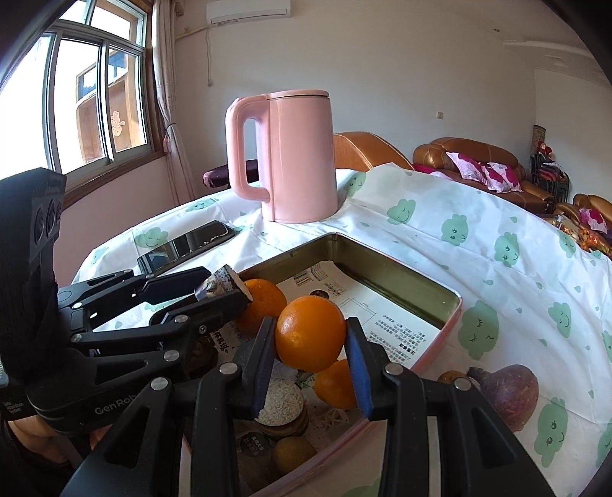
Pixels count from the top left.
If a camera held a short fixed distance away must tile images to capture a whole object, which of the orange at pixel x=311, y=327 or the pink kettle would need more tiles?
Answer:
the pink kettle
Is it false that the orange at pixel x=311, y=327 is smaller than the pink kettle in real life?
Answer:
no
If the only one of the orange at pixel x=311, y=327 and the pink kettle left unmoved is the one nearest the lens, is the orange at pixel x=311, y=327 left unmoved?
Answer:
yes
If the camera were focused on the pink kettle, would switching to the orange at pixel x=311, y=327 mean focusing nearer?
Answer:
yes
